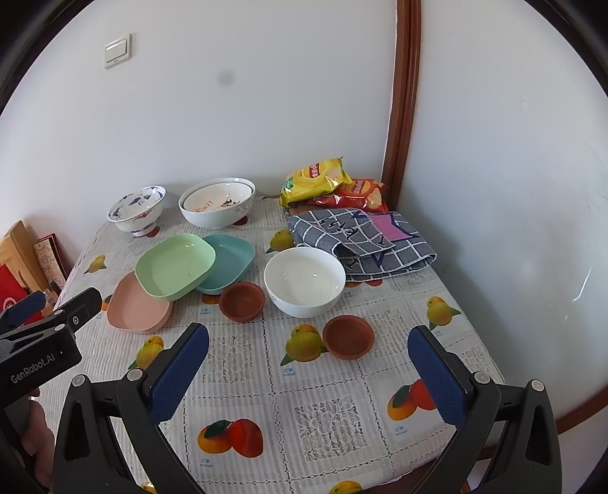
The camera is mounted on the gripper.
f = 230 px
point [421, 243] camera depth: 17.2 inches
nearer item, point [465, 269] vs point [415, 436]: point [415, 436]
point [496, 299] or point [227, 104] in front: point [496, 299]
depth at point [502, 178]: 13.3 inches
